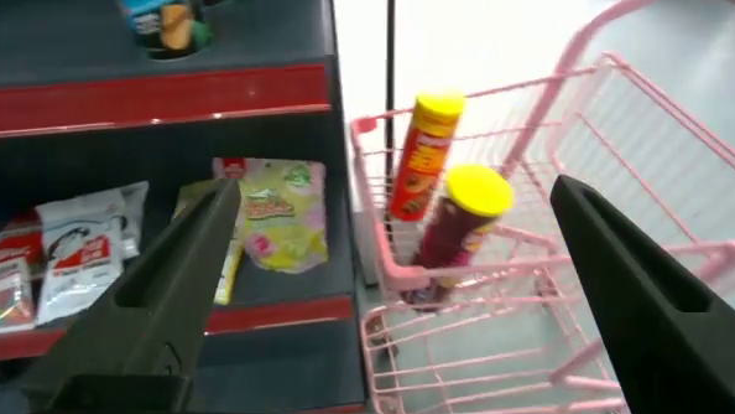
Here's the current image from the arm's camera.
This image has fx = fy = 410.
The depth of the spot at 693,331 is 7 cm.
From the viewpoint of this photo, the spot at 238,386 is 98 cm away.
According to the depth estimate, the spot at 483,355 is 115 cm from the camera.
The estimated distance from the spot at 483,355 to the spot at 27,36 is 116 cm.
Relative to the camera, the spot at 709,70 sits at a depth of 220 cm.
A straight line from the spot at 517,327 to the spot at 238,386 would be 79 cm long.
